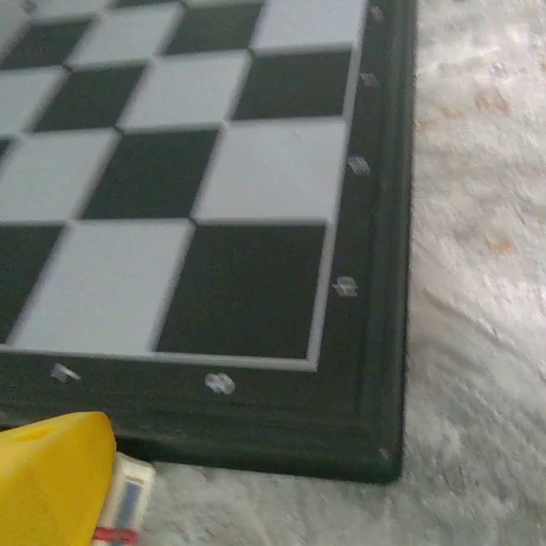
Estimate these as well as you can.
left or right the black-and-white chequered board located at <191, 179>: left
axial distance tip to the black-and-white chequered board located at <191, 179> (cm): 6.6
